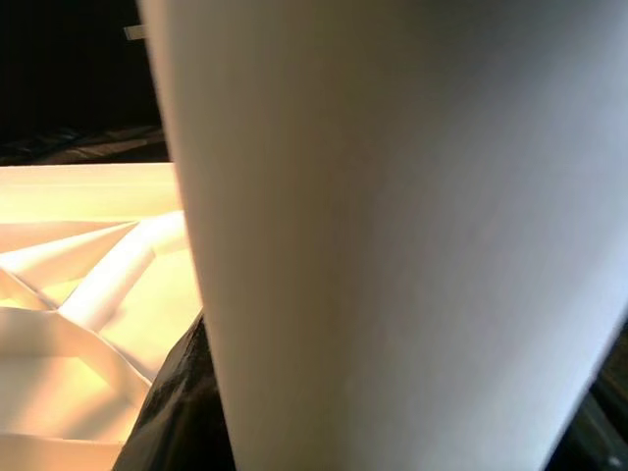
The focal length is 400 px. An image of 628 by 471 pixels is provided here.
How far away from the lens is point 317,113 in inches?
1.74

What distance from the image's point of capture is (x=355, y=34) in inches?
1.61

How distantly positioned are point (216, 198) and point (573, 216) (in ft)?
0.15

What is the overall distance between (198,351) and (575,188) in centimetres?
6.0

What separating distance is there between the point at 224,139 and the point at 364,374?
36 millimetres

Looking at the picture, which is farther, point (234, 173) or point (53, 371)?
point (53, 371)

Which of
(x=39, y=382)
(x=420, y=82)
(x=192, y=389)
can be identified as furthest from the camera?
(x=39, y=382)

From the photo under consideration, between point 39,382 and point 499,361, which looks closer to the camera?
point 499,361

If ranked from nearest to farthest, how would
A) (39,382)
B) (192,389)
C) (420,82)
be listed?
1. (420,82)
2. (192,389)
3. (39,382)

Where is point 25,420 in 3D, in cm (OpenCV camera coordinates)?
(-14.0, 9.2, 19.1)

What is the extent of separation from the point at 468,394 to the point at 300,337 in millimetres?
26

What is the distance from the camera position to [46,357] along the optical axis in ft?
0.76

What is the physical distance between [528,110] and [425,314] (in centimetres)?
2.7

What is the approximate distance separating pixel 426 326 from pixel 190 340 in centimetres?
4.1

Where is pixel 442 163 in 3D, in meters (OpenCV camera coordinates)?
(0.014, -0.008, 0.045)

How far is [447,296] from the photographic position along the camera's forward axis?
50 mm

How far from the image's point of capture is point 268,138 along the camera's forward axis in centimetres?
4.6

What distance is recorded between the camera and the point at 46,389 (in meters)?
0.21

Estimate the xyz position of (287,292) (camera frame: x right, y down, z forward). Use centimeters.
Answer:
(-0.4, 0.8, 5.2)

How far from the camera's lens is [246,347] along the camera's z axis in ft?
0.19

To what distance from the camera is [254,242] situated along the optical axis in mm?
51

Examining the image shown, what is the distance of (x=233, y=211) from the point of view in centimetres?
5.1
